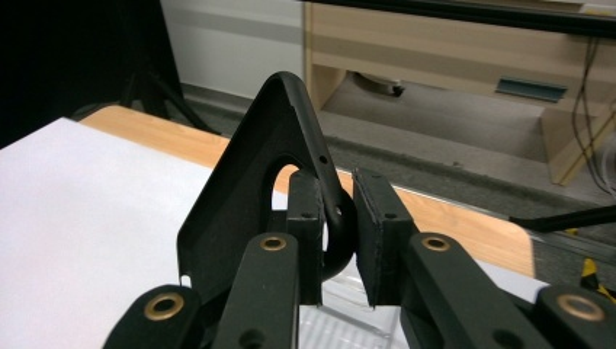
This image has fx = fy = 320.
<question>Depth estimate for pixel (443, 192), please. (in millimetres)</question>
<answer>1335 millimetres</answer>
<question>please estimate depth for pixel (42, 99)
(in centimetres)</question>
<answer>126.7 centimetres</answer>
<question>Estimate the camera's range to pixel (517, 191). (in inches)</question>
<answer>52.6 inches</answer>
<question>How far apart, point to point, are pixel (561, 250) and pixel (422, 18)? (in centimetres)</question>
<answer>98.1 centimetres</answer>
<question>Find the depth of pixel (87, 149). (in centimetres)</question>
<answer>52.1 centimetres</answer>
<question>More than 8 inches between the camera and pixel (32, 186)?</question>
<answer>Yes</answer>
